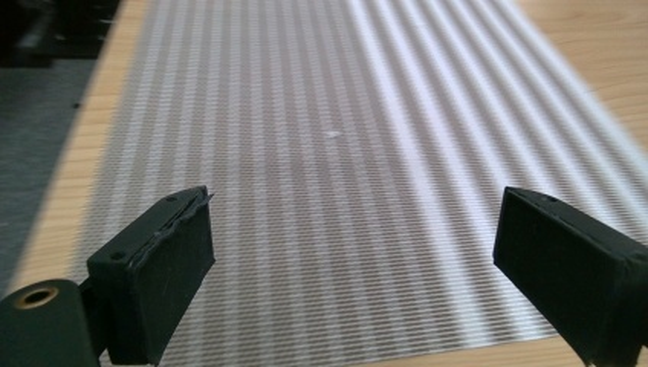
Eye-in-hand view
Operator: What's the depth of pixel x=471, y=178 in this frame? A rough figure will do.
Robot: About 17 cm.
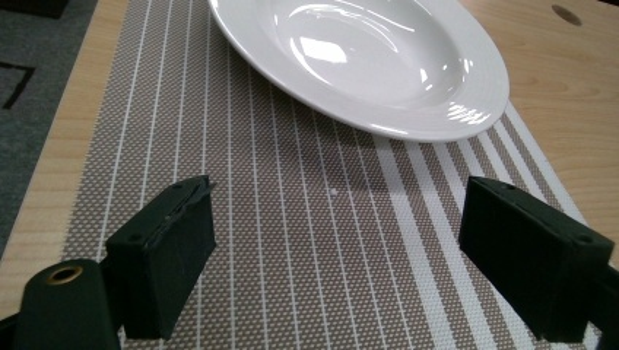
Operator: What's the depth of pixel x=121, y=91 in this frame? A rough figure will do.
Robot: About 17 cm.
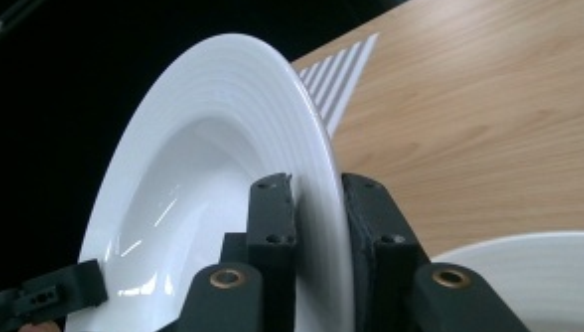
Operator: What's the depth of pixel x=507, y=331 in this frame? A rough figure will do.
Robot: About 6 cm.
